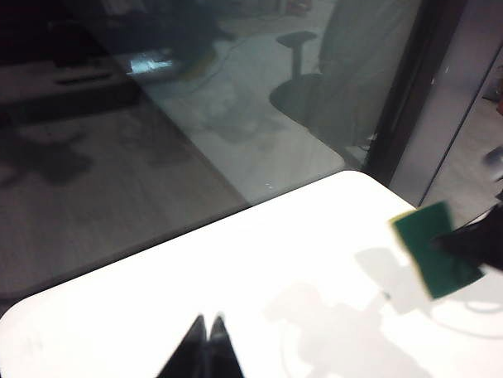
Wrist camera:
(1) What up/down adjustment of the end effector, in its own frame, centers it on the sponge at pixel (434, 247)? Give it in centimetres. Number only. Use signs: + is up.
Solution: -21.2
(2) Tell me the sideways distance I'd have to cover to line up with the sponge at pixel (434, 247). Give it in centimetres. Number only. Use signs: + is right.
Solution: +23.4
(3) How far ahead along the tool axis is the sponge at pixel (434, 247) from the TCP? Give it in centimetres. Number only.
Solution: 29.6
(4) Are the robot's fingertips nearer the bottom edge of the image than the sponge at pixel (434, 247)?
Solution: yes
